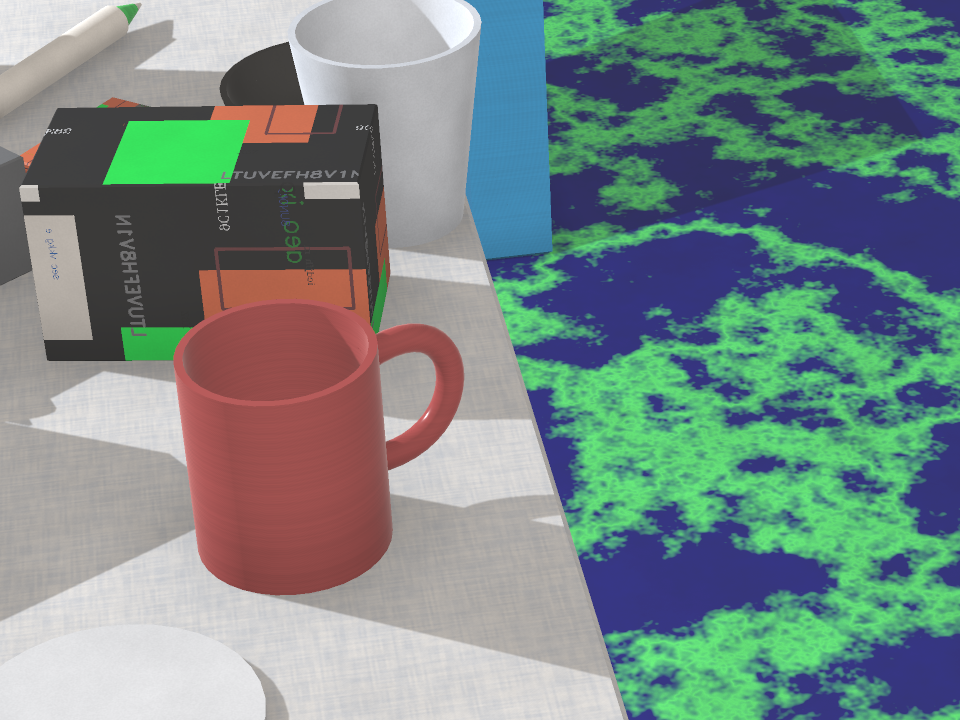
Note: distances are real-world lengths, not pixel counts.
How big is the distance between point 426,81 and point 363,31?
72mm

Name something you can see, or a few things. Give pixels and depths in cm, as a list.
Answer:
- mug (304,455): 82.3 cm

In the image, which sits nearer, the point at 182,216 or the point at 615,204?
the point at 182,216

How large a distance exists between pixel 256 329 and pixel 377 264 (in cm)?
12.7

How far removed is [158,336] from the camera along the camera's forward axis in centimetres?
97.6

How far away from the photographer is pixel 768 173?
2626 millimetres

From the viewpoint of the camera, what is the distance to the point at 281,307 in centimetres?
86.7

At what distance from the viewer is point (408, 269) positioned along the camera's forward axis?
40.69 inches

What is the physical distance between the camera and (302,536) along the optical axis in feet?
2.75

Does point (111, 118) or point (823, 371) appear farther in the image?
point (823, 371)

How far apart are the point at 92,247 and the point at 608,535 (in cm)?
118.6

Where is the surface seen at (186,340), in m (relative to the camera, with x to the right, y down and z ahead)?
(-0.098, -0.007, 0.848)

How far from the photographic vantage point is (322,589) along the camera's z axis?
852 mm

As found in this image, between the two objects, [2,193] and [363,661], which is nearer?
[363,661]

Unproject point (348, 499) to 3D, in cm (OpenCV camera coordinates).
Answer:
(-4.3, 4.6, 84.0)

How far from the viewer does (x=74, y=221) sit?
0.95 metres

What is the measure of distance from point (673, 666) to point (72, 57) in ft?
2.98

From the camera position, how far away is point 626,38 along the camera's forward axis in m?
2.92
